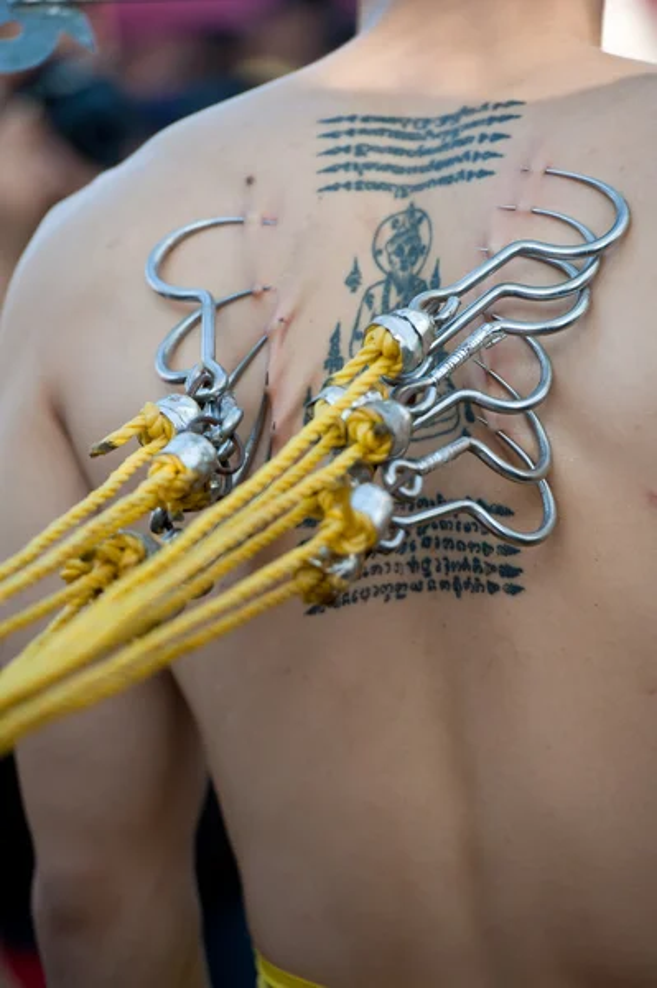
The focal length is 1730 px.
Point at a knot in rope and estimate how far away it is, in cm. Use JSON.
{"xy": [104, 563], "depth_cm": 84.2}
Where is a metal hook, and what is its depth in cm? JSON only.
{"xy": [537, 247], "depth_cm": 88.5}
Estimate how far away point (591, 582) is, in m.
0.885
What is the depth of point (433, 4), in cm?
100.9
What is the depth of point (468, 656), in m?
0.924
